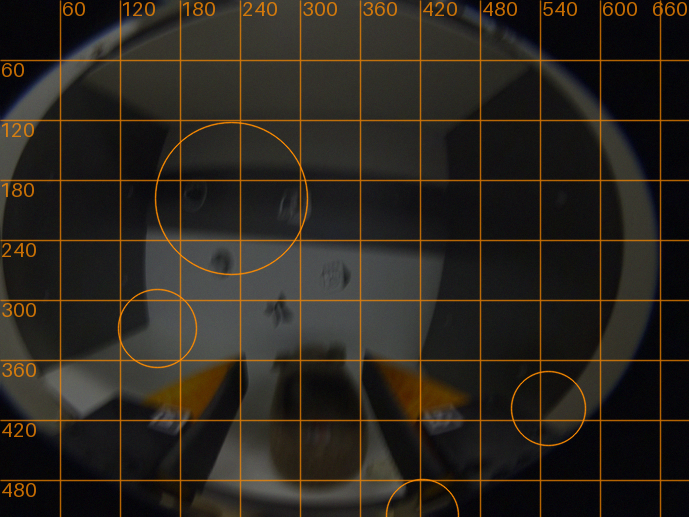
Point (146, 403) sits 5.2 cm from the camera.
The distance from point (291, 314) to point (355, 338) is 10.8 cm.
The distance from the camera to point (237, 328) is 32.2 cm.
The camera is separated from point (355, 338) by 34.2 cm.
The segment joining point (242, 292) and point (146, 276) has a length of 18.8 cm.
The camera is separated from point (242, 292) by 31.8 cm.
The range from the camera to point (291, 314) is 32.9 cm.
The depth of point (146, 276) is 29.5 cm.
